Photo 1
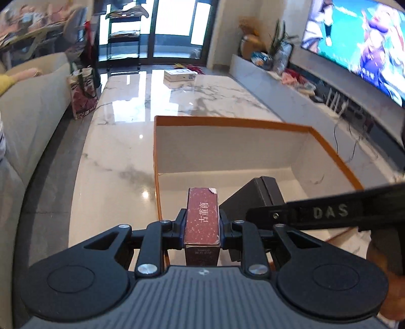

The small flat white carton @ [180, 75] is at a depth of 27.2 in.
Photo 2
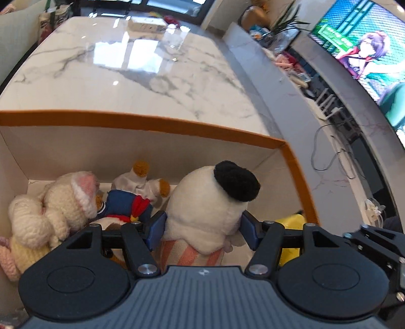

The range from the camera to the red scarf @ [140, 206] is 5.7 in.
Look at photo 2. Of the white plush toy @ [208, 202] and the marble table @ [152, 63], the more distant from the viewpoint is the marble table.
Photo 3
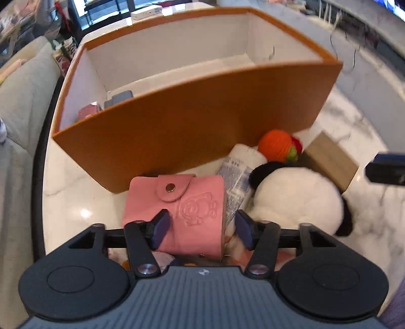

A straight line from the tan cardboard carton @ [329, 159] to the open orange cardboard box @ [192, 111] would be 5.5 in long.
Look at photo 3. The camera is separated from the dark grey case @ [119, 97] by 7.1 in.
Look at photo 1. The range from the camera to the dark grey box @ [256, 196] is 6.8 in.
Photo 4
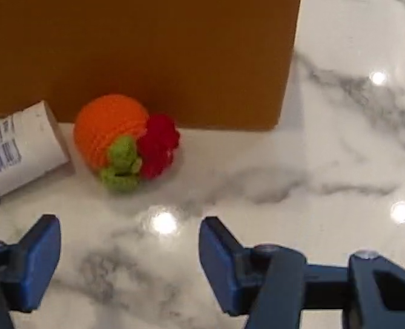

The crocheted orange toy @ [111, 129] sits 8.8 in from the camera.
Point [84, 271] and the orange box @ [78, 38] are 4.7 in apart.
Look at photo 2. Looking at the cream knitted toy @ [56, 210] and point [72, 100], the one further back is point [72, 100].
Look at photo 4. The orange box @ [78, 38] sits 8.4 in from the camera.
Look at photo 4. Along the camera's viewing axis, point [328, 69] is 11.9 in out.
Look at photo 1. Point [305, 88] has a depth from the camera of 55.1 in.
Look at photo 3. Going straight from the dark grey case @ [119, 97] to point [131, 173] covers 3.3 in.
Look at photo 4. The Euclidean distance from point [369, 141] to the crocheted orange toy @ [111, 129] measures 6.2 in.
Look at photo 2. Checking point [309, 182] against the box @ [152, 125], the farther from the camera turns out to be point [309, 182].
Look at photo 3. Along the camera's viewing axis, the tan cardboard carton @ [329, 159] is 6.3 in out.
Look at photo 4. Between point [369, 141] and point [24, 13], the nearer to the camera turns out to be point [24, 13].
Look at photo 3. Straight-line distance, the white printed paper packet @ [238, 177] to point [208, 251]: 3.1 in.
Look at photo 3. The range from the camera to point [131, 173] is 7.3 in.
